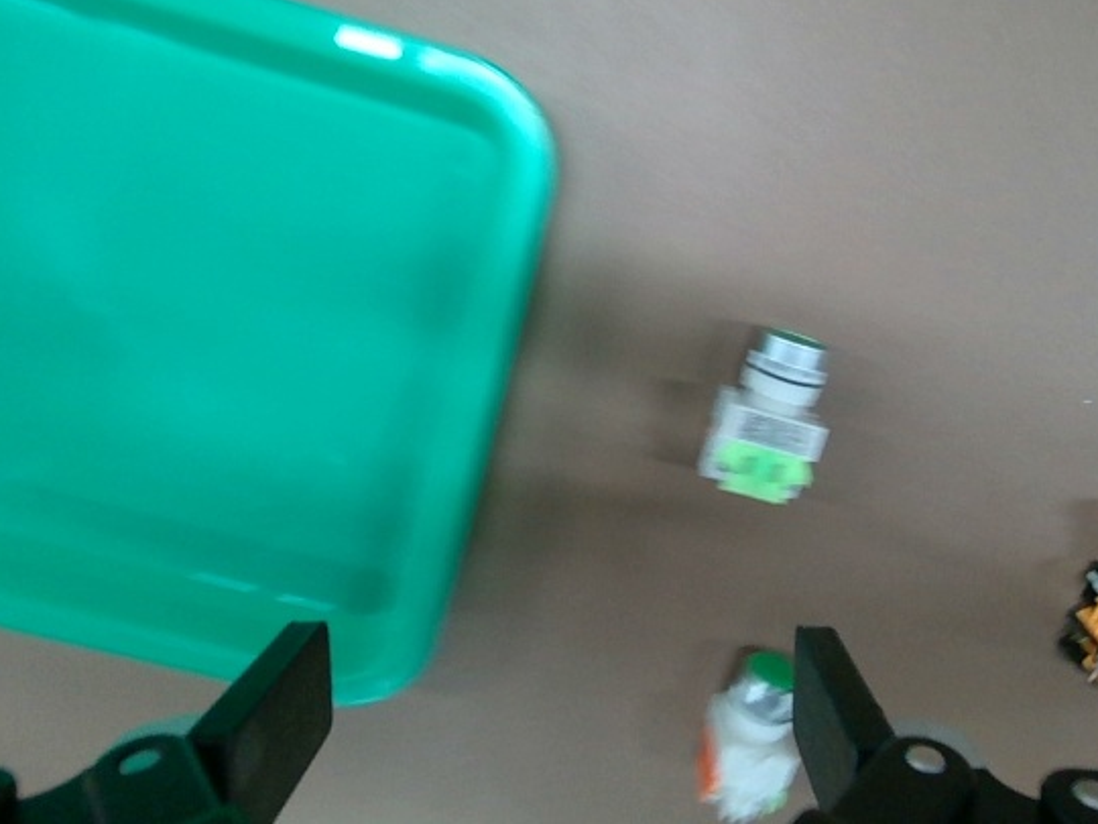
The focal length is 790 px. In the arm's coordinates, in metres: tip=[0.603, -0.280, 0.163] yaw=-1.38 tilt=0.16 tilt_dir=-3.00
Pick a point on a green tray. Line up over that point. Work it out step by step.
Green tray: pixel (253, 214)
Where the gripper would land: (591, 394)
Offset right in the picture ≈ -0.132 m
Offset up in the picture ≈ 0.077 m
Picture right, in the arm's axes = (cos(yaw), sin(yaw)) = (cos(-1.38), sin(-1.38)) = (0.190, -0.982)
Picture up, in the arm's axes = (-sin(yaw), cos(yaw)) = (0.982, 0.190)
Move = offset right × picture right + offset up × picture up = -0.132 × (0.190, -0.982) + 0.077 × (0.982, 0.190) = (0.051, 0.144) m
Goal = tip + move = (0.603, -0.280) + (0.051, 0.144) = (0.654, -0.136) m
Length of the move = √(0.051² + 0.144²) = 0.153 m
Lined up already (within 0.02 m)? 0.153 ≥ 0.02, so no
